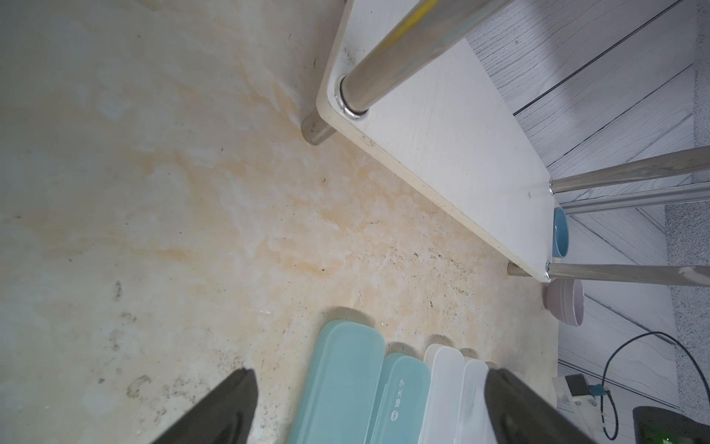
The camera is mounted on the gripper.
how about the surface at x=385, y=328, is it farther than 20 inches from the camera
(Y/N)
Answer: N
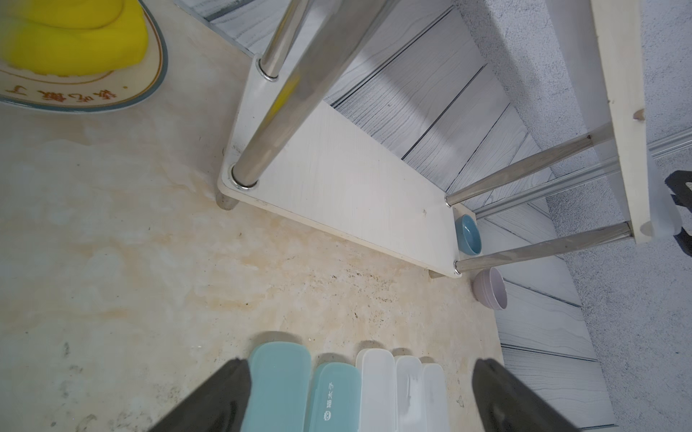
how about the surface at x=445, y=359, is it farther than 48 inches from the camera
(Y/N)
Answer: N
